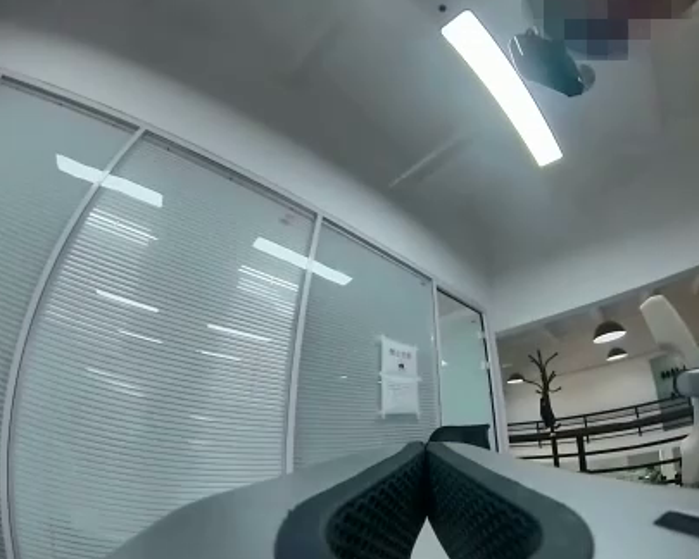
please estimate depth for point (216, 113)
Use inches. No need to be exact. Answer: Approximately 58 inches.
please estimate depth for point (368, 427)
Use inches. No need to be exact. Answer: Approximately 49 inches.
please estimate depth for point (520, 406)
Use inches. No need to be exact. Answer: Approximately 183 inches.
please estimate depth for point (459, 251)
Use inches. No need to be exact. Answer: Approximately 103 inches.
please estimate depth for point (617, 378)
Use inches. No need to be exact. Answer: Approximately 141 inches.
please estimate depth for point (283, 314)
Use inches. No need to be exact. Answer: Approximately 50 inches.
